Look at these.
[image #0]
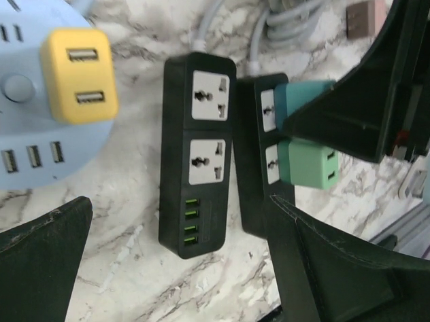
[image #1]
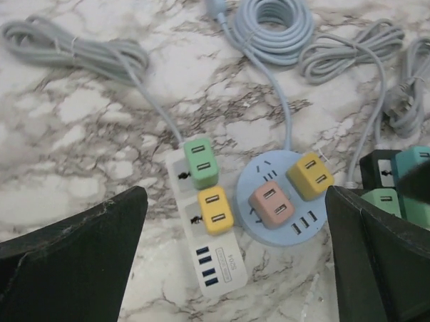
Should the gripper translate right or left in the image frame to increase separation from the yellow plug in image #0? right
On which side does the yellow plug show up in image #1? right
